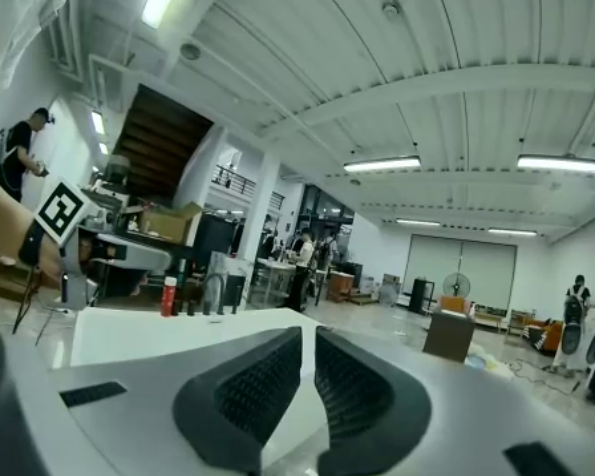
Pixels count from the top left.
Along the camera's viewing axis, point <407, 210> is 4.7 meters out.
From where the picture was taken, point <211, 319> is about 1.1 meters away.
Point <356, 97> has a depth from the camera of 1.8 meters.
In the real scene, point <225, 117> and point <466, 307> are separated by 5.1 meters, point to point.
